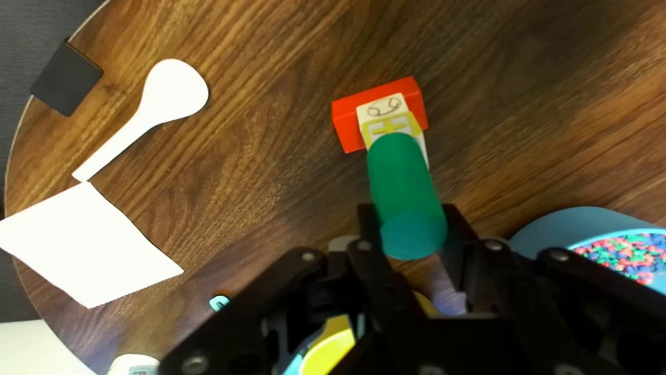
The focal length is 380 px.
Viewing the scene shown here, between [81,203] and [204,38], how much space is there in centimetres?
18.5

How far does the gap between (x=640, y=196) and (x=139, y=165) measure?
428mm

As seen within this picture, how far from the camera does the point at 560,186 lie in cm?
32.9

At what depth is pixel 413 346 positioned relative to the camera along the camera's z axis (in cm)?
7.5

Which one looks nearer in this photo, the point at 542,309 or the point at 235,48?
the point at 542,309

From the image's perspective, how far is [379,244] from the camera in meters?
0.13

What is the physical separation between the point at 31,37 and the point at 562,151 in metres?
1.04

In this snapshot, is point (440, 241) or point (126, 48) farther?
point (126, 48)

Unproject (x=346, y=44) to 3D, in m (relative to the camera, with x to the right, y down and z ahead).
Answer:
(0.007, -0.095, 0.251)

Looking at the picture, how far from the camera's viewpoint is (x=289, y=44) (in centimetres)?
25.0

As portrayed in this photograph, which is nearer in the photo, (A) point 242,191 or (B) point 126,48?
(B) point 126,48

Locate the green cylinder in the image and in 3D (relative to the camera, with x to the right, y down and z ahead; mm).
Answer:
[403,180], at (29, -4, 162)

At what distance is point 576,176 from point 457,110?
12.9 cm

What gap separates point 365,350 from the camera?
3.36 inches

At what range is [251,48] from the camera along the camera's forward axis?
25.1 centimetres

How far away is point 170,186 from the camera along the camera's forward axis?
0.32 metres

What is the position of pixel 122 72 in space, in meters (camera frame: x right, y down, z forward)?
(-0.144, -0.079, 0.257)

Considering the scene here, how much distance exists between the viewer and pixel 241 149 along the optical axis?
0.972 feet
